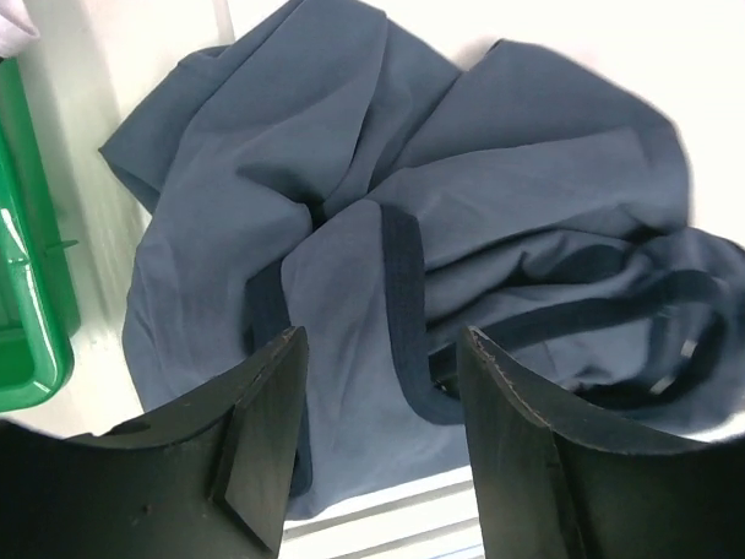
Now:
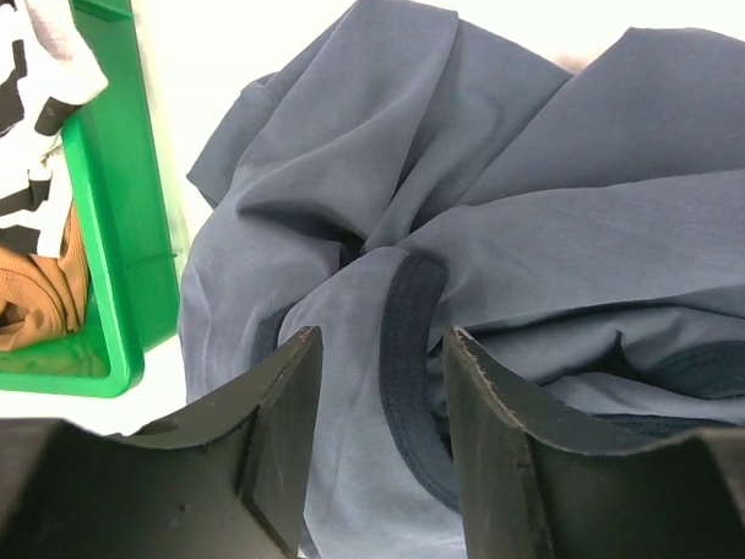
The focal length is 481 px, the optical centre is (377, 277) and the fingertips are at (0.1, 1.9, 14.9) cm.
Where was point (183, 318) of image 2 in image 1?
[143, 294]
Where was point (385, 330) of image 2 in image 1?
[387, 263]
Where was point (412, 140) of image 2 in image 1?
[365, 113]
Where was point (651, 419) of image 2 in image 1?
[559, 307]
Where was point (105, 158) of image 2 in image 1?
[8, 129]
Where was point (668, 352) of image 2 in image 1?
[558, 260]
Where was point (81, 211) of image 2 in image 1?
out of view
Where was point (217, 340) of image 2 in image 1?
[194, 308]
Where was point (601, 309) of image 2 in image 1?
[514, 237]
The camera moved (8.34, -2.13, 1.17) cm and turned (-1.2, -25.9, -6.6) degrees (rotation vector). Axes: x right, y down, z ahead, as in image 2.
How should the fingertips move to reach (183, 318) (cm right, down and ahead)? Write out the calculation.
Same point in image 1: (143, 294)
Lens distortion: small
Without the rotation = (143, 294) rotated by (1.2, 25.9, 6.6) degrees = (376, 270)
Disparity in x = 376 − 183 = 193 px
Pixels from centre = 376 − 377 = -1 px
Depth = (focal length × move right − pixels from centre × move ahead) ÷ disparity = (481 × 8.34 − (-1) × 1.17) ÷ 193 = (4011.54 − (-1.17)) ÷ 193 = 4012.71 ÷ 193 = 20.8 cm
Right of the camera = (x − centre x) × depth ÷ focal length = (183 − 377) × 20.8 ÷ 481 = -8.4 cm
Down from the camera = (y − centre y) × depth ÷ focal length = (318 − 277) × 20.8 ÷ 481 = 1.8 cm
From the fingertips = (right, down, depth) − fingertips = (-8.4, 1.8, 20.8) − (0.1, 1.9, 14.9) = (-8.5, -0.1, 5.9) cm
Is that point where the fingertips would close? no
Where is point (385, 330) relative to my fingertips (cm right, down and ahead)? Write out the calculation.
Same point in image 1: (387, 263)
Lens distortion: small
Without the rotation = (387, 263) rotated by (1.2, 25.9, 6.6) degrees = (625, 266)
Disparity in x = 625 − 385 = 240 px
Pixels from centre = 625 − 377 = 248 px
Depth = (focal length × move right − pixels from centre × move ahead) ÷ disparity = (481 × 8.34 − 248 × 1.17) ÷ 240 = (4011.54 − 290.16) ÷ 240 = 3721.38 ÷ 240 = 15.5 cm
Right of the camera = (x − centre x) × depth ÷ focal length = (385 − 377) × 15.5 ÷ 481 = 0.3 cm
Down from the camera = (y − centre y) × depth ÷ focal length = (330 − 277) × 15.5 ÷ 481 = 1.7 cm
From the fingertips = (right, down, depth) − fingertips = (0.3, 1.7, 15.5) − (0.1, 1.9, 14.9) = (0.2, -0.2, 0.6) cm
Is that point where the fingertips would close? maybe
